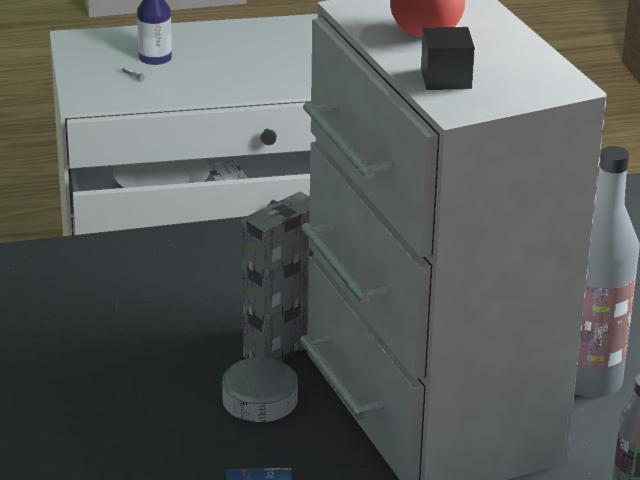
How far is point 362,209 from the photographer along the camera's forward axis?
203.5 centimetres

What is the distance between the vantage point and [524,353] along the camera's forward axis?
2.03 metres

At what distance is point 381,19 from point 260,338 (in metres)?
0.43

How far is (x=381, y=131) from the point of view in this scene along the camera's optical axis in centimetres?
194.6

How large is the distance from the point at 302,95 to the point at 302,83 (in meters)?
0.04

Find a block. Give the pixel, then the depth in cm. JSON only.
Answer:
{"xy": [447, 58], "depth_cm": 188.6}

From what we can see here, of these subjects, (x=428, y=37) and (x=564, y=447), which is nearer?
(x=428, y=37)

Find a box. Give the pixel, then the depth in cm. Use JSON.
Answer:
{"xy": [275, 278], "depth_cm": 222.0}

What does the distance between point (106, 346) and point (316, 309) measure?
266mm

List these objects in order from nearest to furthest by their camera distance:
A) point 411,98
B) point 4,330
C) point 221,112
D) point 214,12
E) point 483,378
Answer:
point 411,98, point 483,378, point 4,330, point 221,112, point 214,12

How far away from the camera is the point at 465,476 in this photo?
6.850 ft

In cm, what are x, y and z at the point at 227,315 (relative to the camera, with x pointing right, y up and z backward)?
(-11.2, -9.1, -236.9)

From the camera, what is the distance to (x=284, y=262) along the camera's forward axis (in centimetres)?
221.9

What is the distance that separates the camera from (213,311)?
2376 mm

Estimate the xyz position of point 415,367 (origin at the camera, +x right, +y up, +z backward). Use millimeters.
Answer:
(97, -130, -1994)

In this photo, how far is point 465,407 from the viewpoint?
203.5 cm

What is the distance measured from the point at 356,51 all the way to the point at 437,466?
1.467 ft

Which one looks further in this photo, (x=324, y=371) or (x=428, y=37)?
(x=324, y=371)

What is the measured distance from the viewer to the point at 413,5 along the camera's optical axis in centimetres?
195.4
